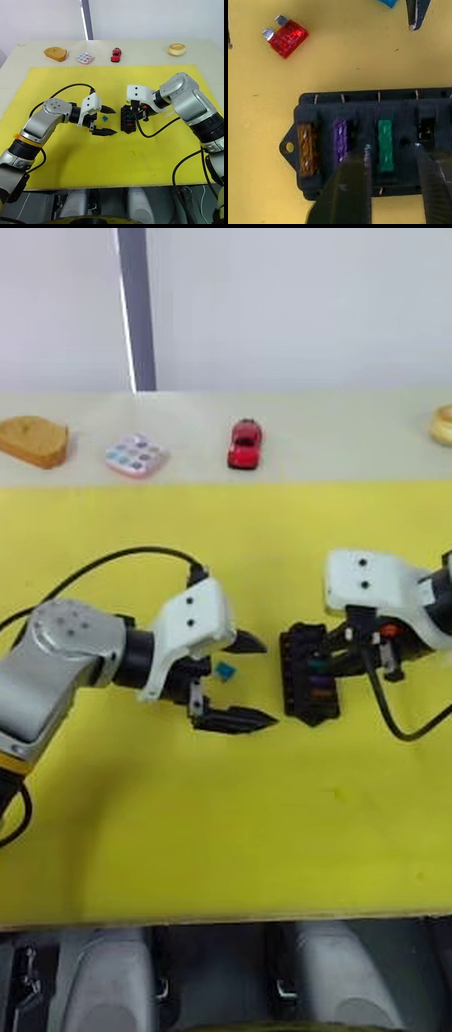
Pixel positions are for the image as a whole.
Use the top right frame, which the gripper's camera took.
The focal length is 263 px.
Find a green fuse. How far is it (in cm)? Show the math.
Pixel: (385, 145)
Endpoints: (384, 120), (387, 172)
Apparent size = √((387 - 384)² + (172 - 120)²) = 52 px
True size ≈ 2.2 cm
Distance = focal length · true size / apparent size = 263 · 2.2 / 52 = 11.1 cm
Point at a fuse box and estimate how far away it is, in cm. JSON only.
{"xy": [401, 144], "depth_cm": 11.7}
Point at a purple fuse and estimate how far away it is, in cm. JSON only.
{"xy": [341, 140], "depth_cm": 11.2}
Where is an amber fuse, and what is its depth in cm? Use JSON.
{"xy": [307, 148], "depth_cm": 11.2}
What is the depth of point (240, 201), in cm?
13.1
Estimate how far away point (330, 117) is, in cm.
11.5
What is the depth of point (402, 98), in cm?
12.9
